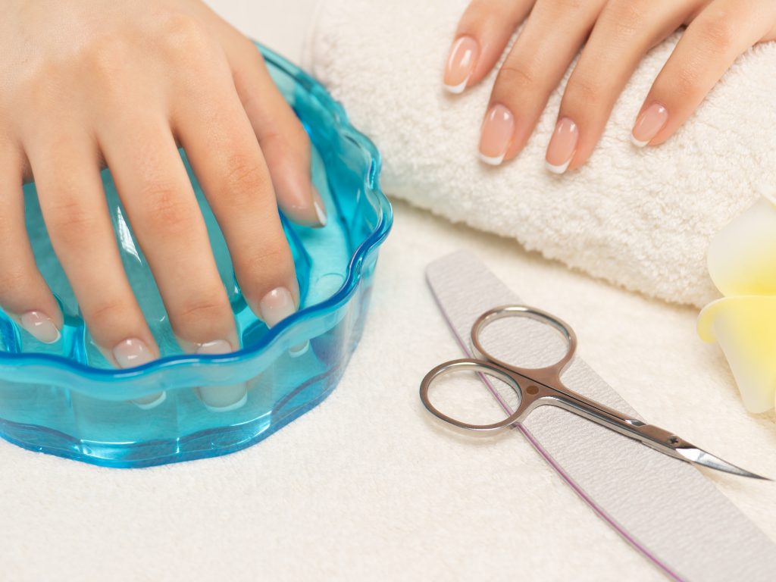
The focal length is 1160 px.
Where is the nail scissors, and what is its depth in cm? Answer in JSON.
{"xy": [557, 392], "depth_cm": 28.5}
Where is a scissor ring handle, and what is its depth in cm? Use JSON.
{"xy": [530, 314], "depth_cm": 31.3}
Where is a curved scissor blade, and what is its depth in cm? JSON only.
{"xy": [715, 462], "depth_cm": 26.5}
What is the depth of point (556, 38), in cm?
31.7
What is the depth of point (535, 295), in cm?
33.0
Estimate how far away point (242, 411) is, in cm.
27.9
